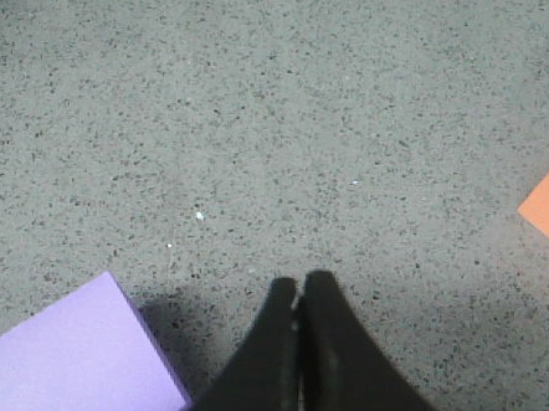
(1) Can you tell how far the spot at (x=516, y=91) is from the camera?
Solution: about 35.0 cm
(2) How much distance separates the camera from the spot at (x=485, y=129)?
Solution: about 33.9 cm
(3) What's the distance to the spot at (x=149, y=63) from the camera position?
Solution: about 35.4 cm
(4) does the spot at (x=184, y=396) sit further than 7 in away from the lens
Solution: yep
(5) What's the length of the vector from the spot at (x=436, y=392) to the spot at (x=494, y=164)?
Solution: about 12.6 cm
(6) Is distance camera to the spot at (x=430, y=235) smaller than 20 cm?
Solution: nope
